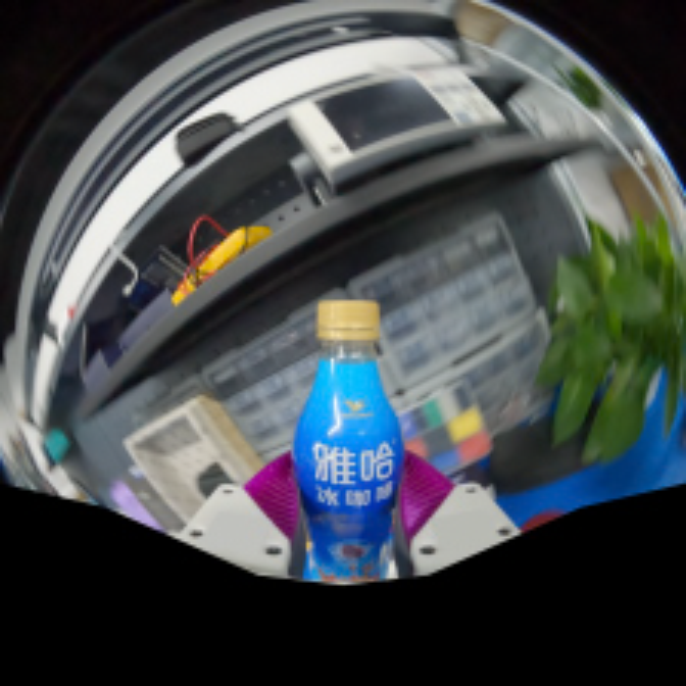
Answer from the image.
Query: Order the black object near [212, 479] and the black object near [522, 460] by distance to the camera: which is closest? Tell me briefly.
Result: That would be the black object near [522, 460].
